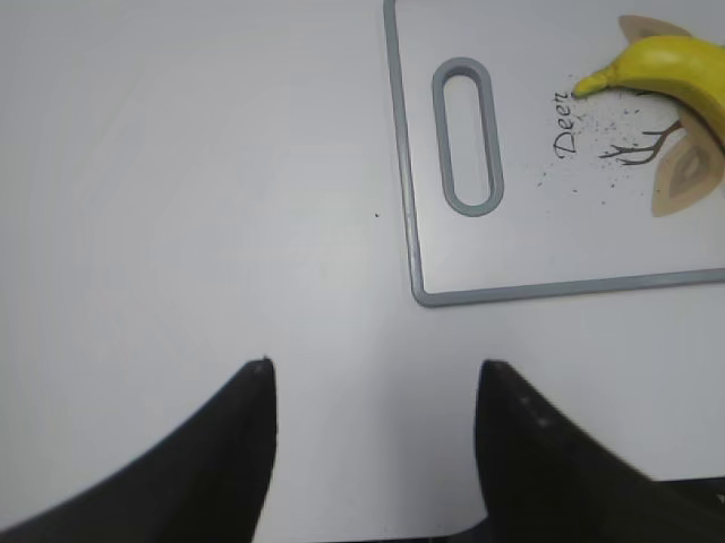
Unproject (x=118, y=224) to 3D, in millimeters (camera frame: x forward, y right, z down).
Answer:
(397, -175, -22)

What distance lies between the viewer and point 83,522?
6.3 centimetres

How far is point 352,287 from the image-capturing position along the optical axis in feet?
1.235

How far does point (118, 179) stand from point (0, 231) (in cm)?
9.3

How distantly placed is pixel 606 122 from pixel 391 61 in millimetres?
152

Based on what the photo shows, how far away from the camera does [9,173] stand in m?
0.410

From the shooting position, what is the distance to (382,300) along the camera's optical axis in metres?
0.373

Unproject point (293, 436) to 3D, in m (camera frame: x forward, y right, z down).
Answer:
(0.365, -0.047, 0.119)

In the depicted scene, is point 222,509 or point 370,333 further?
point 370,333

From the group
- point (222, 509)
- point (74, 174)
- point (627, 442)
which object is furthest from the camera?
point (74, 174)

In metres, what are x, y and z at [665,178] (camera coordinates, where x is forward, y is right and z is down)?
(0.365, 0.195, -0.050)

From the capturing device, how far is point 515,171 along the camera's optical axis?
0.374 meters

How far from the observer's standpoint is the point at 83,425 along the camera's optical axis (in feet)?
1.237

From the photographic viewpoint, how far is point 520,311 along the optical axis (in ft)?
1.198

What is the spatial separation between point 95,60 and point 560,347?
389 mm

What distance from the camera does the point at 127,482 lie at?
0.239 feet

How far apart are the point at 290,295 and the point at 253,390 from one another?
280 millimetres

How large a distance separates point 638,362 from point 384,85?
0.821ft

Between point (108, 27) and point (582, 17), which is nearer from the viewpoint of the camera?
point (582, 17)

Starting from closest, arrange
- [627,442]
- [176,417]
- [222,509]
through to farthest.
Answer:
[222,509] → [627,442] → [176,417]

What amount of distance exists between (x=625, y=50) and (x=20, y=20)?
439 mm

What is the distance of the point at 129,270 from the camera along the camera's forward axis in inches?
15.40

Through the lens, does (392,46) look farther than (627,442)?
Yes
